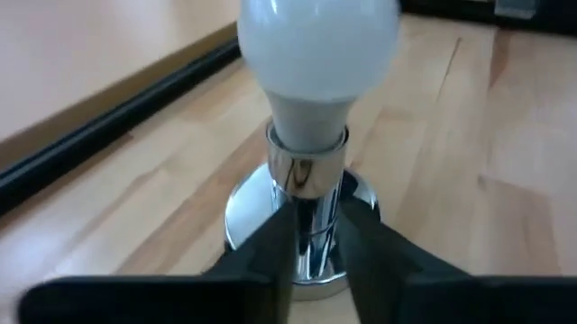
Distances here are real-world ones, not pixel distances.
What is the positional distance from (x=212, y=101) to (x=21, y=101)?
196 millimetres

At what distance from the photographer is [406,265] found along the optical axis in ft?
0.20

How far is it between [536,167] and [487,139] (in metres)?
0.04

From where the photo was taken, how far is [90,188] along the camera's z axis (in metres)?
0.22

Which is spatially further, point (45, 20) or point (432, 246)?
point (45, 20)

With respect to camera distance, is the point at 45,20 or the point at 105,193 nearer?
the point at 105,193

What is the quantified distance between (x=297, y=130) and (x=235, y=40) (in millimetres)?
314

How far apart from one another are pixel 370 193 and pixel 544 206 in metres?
0.13

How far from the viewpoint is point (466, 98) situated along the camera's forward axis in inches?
12.00

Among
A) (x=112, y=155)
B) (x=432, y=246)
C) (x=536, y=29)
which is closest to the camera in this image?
(x=432, y=246)

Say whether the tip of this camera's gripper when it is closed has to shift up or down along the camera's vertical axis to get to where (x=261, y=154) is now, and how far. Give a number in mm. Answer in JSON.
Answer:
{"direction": "up", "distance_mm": 28}

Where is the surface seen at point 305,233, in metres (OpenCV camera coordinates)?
(0.007, 0.036, 0.152)

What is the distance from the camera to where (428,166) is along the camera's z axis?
0.768 feet

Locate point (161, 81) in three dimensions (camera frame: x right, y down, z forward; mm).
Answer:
(-136, -87, 305)

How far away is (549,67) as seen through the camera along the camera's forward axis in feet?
1.16

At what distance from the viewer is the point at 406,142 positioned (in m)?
0.26

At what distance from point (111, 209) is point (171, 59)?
0.777 feet

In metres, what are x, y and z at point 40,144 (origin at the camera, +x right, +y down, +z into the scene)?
(-0.235, -0.019, 0.271)

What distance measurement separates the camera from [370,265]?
0.07 meters

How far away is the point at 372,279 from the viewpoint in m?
0.07

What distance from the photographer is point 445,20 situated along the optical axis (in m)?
0.47

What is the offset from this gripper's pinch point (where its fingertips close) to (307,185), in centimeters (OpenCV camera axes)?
(-0.2, -0.9, 2.3)

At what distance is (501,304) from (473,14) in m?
0.56

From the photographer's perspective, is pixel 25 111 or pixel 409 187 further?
pixel 25 111

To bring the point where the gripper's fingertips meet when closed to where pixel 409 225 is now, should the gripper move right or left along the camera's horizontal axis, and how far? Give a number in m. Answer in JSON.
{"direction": "right", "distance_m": 0.069}

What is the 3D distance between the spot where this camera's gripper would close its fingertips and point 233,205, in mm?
86

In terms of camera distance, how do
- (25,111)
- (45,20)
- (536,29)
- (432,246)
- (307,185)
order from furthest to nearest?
1. (45,20)
2. (536,29)
3. (25,111)
4. (432,246)
5. (307,185)
